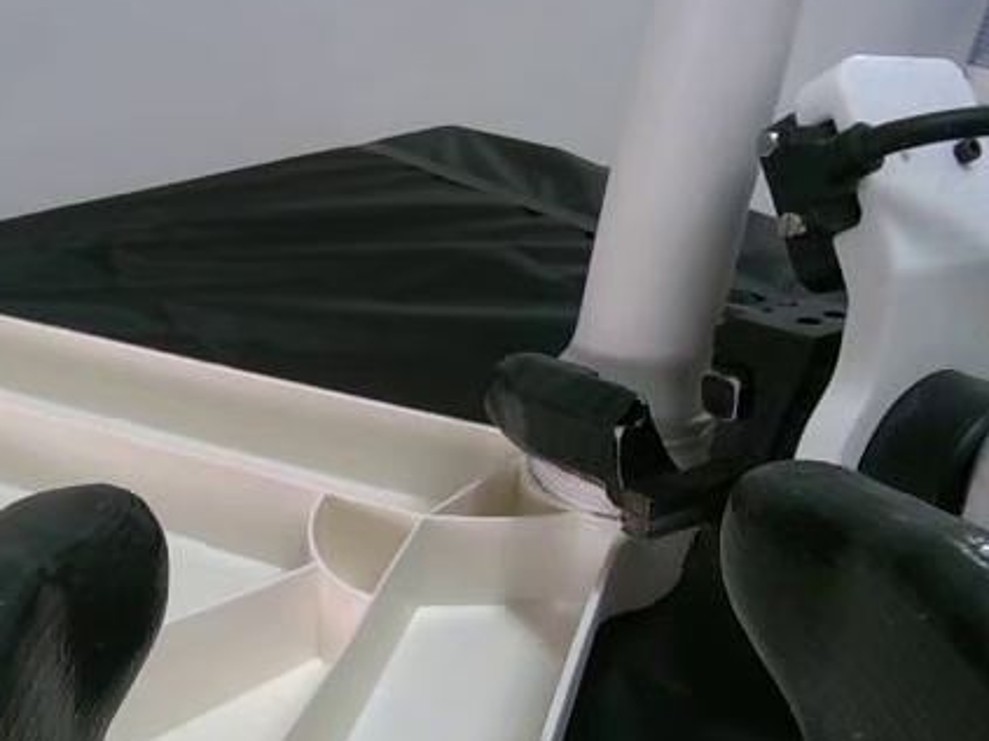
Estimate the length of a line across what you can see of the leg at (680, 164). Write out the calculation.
True span: about 3.5 cm
Endpoints: (616, 151), (753, 180)
Span in the image = sqrt((753 - 616)^2 + (180 - 151)^2) = 140 px
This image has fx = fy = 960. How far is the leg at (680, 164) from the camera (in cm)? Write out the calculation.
Distance = focal length * true span / span in the image = 960 * 3.5 / 140 = 24.0 cm
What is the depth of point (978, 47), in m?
0.978
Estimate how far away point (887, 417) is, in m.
0.207
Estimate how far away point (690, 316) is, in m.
0.253
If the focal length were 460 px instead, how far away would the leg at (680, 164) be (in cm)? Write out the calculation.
Distance = focal length * true span / span in the image = 460 * 3.5 / 140 = 11.5 cm
